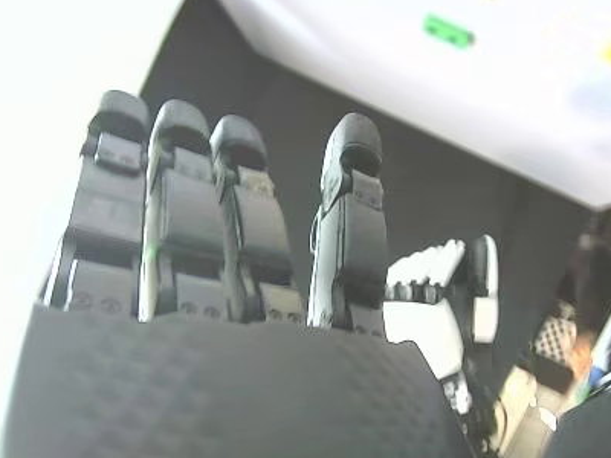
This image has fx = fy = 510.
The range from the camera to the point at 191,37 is 74.3 cm.
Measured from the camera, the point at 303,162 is 83.7 cm away.
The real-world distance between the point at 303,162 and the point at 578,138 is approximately 41.1 cm.
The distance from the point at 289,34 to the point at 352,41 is 10.6 cm.
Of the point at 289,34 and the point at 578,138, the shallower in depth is the point at 578,138.
